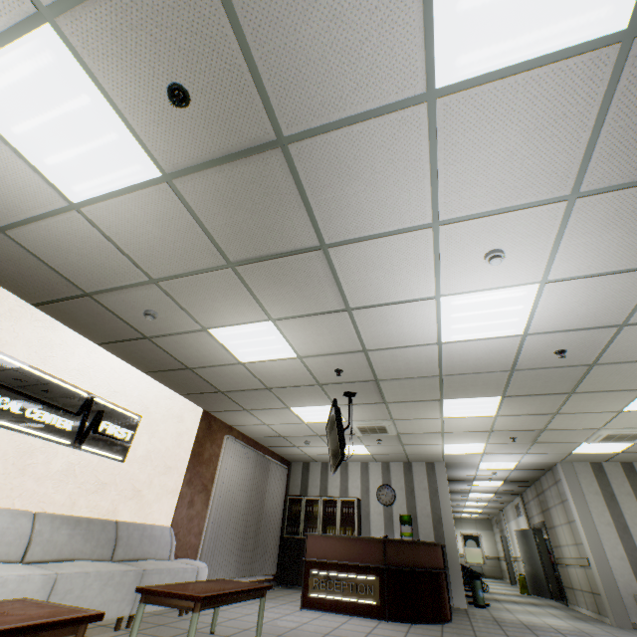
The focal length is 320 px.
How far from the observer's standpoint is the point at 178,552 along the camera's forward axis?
19.5 feet

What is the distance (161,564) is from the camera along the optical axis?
4617 mm

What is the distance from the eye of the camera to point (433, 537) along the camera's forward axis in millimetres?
8641

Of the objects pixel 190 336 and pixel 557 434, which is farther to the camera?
pixel 557 434

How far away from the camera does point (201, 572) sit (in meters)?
5.20

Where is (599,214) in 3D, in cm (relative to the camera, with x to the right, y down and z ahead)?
(225, -83, 255)

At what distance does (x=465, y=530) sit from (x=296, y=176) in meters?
27.8

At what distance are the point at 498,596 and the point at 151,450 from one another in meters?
12.4

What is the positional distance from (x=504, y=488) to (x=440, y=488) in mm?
5208

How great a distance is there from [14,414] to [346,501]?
28.5ft

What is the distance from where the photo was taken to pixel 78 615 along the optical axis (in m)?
2.00

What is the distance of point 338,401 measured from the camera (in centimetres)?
618

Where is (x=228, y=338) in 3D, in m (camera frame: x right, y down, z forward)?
(-1.28, 0.29, 4.51)

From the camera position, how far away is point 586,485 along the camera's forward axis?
8.29 meters

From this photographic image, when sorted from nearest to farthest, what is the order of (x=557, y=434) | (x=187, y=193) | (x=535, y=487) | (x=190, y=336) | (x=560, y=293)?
(x=187, y=193)
(x=560, y=293)
(x=190, y=336)
(x=557, y=434)
(x=535, y=487)

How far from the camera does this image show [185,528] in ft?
20.2

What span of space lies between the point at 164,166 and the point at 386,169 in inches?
66.8

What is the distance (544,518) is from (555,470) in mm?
2889

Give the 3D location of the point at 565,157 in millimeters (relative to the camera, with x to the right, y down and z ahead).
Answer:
(1717, -1116, 2211)

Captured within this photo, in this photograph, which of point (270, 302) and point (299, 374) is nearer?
point (270, 302)

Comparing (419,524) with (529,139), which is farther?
(419,524)

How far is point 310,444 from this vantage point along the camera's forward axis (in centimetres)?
895

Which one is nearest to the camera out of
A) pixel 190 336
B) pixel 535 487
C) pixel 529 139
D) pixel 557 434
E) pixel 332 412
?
pixel 529 139
